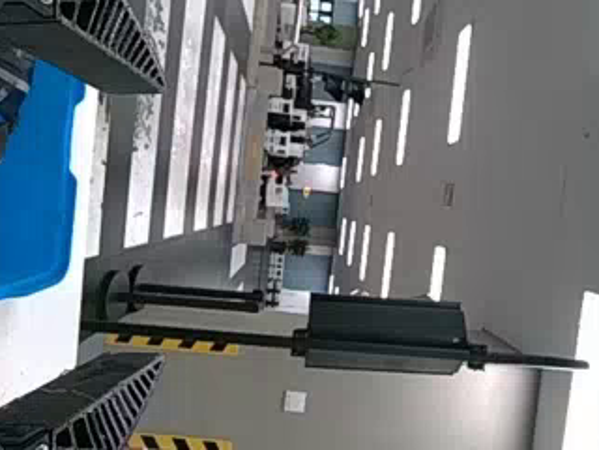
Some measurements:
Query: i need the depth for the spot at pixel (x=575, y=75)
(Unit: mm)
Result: 2329 mm
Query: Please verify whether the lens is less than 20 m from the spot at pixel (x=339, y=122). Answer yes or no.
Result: yes
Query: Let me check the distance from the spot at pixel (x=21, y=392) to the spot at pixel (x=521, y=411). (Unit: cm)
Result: 267.9 cm
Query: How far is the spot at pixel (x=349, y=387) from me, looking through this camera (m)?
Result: 2.379 m
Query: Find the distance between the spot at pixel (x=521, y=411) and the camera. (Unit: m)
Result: 2.381 m
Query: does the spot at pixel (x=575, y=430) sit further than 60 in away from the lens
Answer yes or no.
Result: yes
